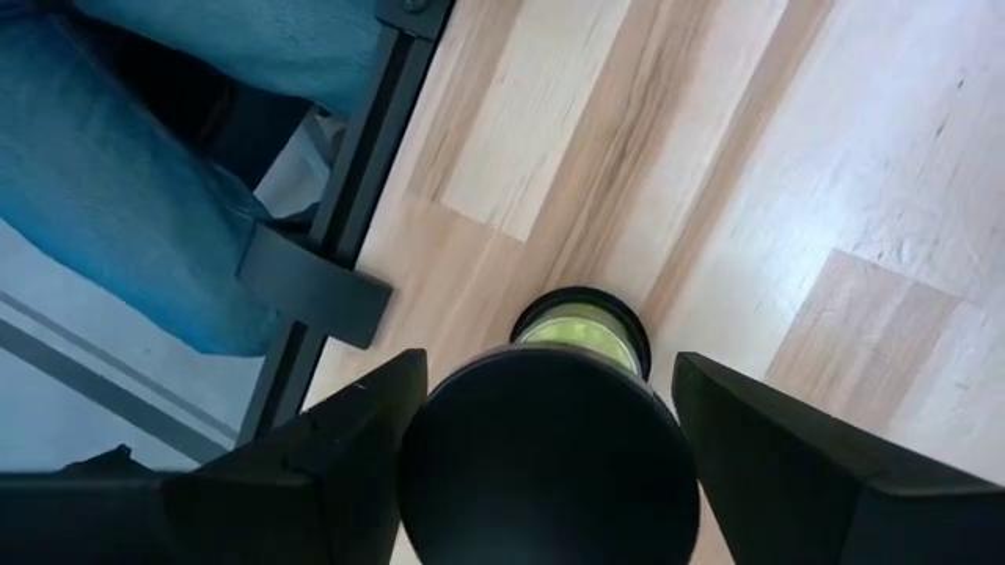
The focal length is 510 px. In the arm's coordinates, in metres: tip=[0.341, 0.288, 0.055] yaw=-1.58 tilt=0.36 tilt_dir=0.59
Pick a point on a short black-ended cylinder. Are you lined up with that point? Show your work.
Short black-ended cylinder: at (550, 462)
Where the gripper would land: (554, 373)
Offset right in the picture ≈ 0.003 m
Offset up in the picture ≈ -0.004 m
Picture right, in the arm's axes = (cos(yaw), sin(yaw)) = (cos(-1.58), sin(-1.58)) = (-0.009, -1.000)
Picture up, in the arm's axes = (-sin(yaw), cos(yaw)) = (1.000, -0.009)
Move = offset right × picture right + offset up × picture up = 0.003 × (-0.009, -1.000) + (-0.004) × (1.000, -0.009) = (-0.004, -0.003) m
Target = tip + move = (0.341, 0.288) + (-0.004, -0.003) = (0.337, 0.285) m
Length of the move = √((-0.004)² + (-0.003)²) = 0.005 m
Lined up (within 0.02 m)? 0.005 < 0.02, so yes
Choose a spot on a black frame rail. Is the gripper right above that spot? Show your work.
Black frame rail: at (338, 236)
Where the gripper would land: (554, 373)
Offset right in the picture ≈ -0.085 m
Offset up in the picture ≈ 0.032 m
Picture right, in the arm's axes = (cos(yaw), sin(yaw)) = (cos(-1.58), sin(-1.58)) = (-0.009, -1.000)
Picture up, in the arm's axes = (-sin(yaw), cos(yaw)) = (1.000, -0.009)
Move = offset right × picture right + offset up × picture up = -0.085 × (-0.009, -1.000) + 0.032 × (1.000, -0.009) = (0.033, 0.085) m
Target = tip + move = (0.341, 0.288) + (0.033, 0.085) = (0.374, 0.373) m
Length of the move = √(0.033² + 0.085²) = 0.091 m
Lined up (within 0.02 m)? 0.091 ≥ 0.02, so no
